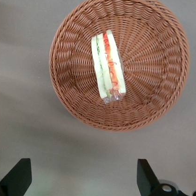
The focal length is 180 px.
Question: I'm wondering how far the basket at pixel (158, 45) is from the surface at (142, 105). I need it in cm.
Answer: They're about 14.3 cm apart.

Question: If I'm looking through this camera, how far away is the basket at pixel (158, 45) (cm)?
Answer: It's about 40.0 cm away.

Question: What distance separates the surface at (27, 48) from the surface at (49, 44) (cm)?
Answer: 5.6 cm

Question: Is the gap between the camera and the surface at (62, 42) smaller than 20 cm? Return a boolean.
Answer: false

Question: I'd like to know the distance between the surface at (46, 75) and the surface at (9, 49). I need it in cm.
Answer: Around 10.6 cm.

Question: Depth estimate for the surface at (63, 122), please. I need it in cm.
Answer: The surface at (63, 122) sits about 48.7 cm away.

